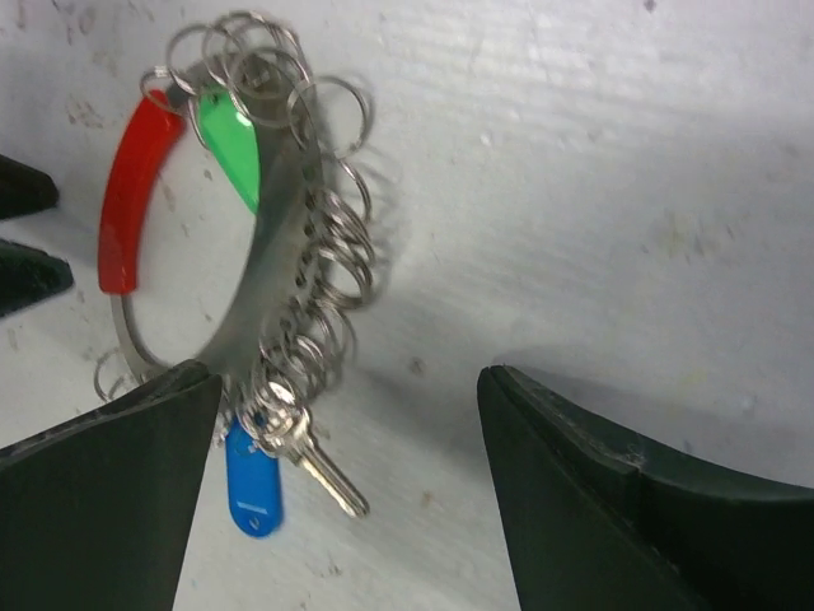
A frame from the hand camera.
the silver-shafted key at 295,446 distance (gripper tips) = 5.5 centimeters
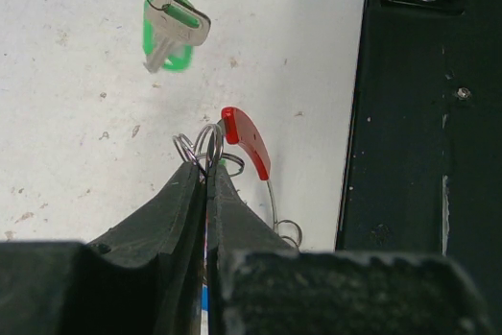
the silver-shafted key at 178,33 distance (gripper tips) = 5.3 centimeters
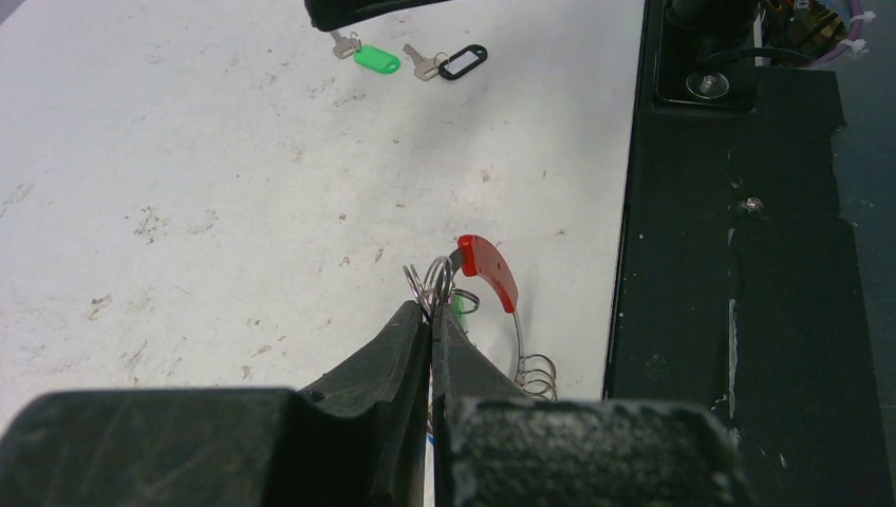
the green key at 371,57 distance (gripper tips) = 33.6 centimeters
